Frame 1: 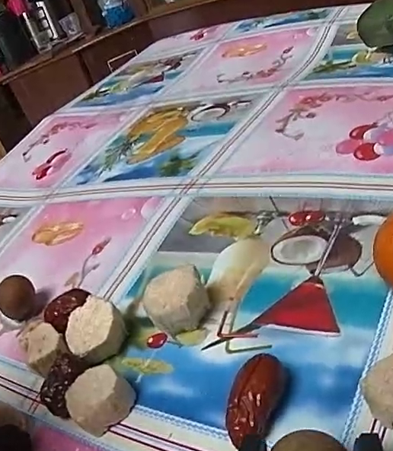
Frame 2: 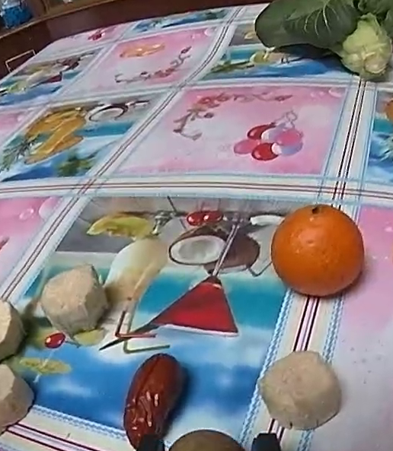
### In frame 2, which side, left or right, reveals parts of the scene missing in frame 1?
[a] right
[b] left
a

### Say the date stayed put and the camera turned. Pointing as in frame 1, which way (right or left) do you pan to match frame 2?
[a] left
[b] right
b

